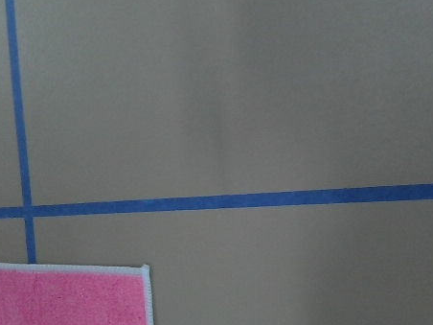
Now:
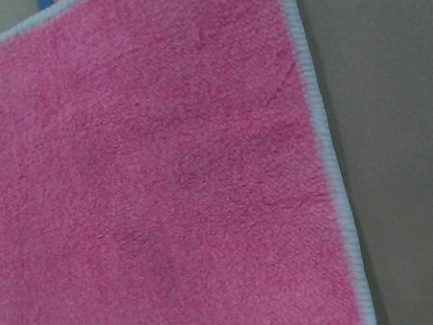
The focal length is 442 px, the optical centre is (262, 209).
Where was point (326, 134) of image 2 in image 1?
out of view
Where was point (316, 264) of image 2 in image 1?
out of view
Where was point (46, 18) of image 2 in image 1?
[32, 270]
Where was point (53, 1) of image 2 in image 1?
[36, 261]
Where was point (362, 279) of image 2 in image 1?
out of view
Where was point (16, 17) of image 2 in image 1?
[16, 261]
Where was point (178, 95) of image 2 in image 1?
out of view
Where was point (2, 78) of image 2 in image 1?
[2, 288]
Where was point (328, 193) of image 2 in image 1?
out of view
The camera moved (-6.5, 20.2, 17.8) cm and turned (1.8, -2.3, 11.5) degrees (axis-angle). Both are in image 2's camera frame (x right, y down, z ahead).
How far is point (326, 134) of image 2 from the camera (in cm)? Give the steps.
Match in image 1: out of view, so can't triangulate
Estimated depth: about 17.5 cm
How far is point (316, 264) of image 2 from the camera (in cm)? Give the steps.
Match in image 1: out of view, so can't triangulate
Estimated depth: about 18.1 cm
